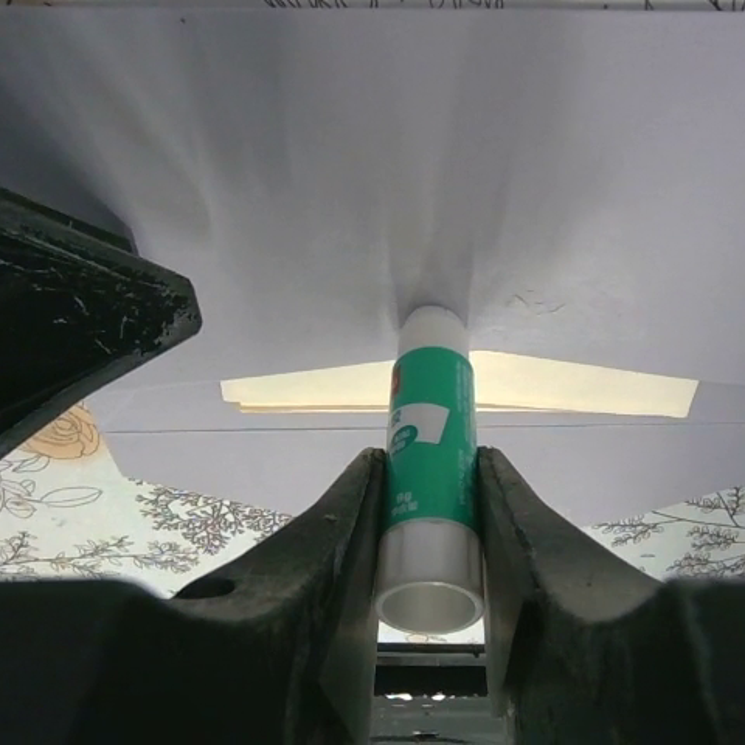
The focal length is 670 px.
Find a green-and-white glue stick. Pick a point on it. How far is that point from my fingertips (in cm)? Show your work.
Where the fingertips would meet: pixel (431, 462), depth ~ 14.9 cm
Green-and-white glue stick: pixel (430, 559), depth ~ 11.4 cm
Ahead = object depth - fingertip depth = 11.4 - 14.9 = -3.5 cm
Right of the fingertips ~ 0.0 cm
Down from the fingertips ~ 1.2 cm
Distance = sqrt(ahead**2 + right**2 + down**2) = sqrt((-3.5)**2 + 0.0**2 + 1.2**2) = 3.7 cm
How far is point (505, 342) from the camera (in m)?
0.177
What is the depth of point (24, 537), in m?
0.223
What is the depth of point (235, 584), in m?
0.075
